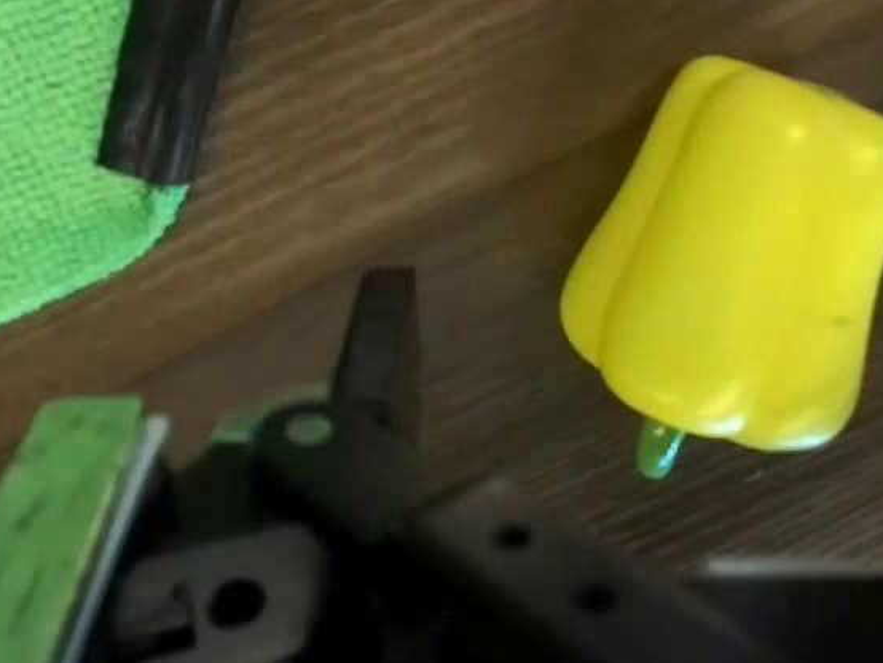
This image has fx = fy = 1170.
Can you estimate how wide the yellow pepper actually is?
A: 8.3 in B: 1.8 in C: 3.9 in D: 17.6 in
B

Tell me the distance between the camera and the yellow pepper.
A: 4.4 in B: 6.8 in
B

